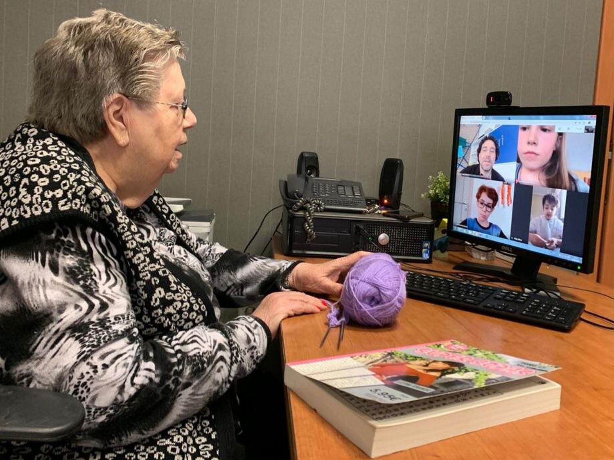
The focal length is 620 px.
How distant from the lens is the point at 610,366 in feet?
3.49

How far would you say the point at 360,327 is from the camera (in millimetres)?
1231

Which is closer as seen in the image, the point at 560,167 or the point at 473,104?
the point at 560,167

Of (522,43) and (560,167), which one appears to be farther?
(522,43)

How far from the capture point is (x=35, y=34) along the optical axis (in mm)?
2275

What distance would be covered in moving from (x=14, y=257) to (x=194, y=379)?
33 cm

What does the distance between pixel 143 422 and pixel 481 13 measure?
6.94 feet

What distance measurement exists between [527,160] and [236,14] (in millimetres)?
1267

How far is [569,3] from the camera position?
2.50 meters

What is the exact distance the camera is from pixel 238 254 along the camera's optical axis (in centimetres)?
167

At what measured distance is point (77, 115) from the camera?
108 cm

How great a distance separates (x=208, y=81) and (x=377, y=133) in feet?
2.26

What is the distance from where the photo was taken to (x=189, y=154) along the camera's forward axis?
94.0 inches

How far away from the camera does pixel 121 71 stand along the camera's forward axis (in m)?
1.10

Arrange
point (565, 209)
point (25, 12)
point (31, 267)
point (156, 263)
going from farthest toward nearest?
point (25, 12) → point (565, 209) → point (156, 263) → point (31, 267)

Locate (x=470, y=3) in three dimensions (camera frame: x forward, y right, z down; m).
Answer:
(2.45, 0.65, -0.90)

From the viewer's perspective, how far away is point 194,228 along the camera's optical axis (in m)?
2.03

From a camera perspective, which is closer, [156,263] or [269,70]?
[156,263]

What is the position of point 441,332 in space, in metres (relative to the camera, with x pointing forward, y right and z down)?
(1.22, 0.26, 0.20)

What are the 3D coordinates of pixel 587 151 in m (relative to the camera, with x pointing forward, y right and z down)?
(1.47, 0.67, -0.19)

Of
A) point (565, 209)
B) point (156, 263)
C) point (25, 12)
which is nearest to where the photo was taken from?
point (156, 263)

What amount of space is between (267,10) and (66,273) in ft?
5.64

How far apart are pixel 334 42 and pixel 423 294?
1286mm
